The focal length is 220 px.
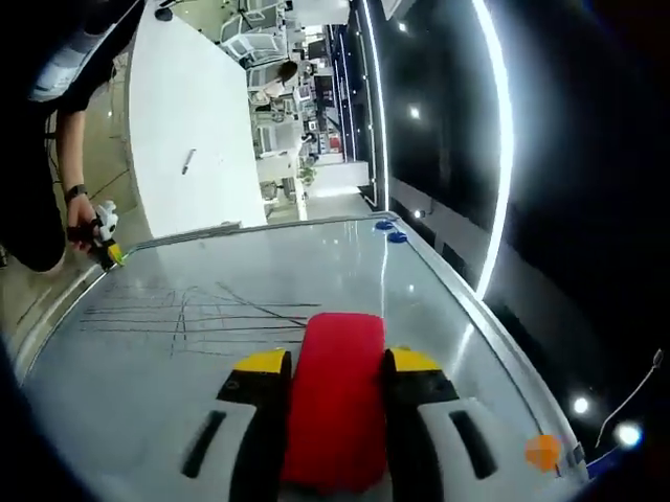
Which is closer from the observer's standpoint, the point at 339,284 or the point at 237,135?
the point at 339,284

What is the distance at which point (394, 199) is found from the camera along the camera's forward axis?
4.341m

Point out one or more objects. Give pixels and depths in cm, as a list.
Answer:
- thin black lines [197, 320]: 16.8 cm
- smooth red eraser [333, 397]: 8.2 cm

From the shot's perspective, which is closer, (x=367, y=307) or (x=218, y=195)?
(x=367, y=307)

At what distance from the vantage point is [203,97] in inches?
25.41

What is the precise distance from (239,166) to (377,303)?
1245mm

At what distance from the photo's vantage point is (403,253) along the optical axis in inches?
10.03

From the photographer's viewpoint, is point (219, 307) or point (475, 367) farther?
point (219, 307)

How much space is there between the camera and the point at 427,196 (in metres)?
2.948

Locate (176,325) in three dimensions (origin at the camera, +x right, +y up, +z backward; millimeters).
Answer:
(-151, -68, -160)

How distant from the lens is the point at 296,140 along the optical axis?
9.286ft

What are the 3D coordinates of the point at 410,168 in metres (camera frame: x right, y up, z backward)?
(1.220, 1.394, -3.268)

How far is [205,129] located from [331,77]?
9.886 ft

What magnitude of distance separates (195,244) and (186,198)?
43.0cm

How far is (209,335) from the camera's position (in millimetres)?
153

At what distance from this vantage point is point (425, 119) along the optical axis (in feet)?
8.065

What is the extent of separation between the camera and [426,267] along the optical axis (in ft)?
0.734

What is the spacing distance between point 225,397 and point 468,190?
8.400 ft
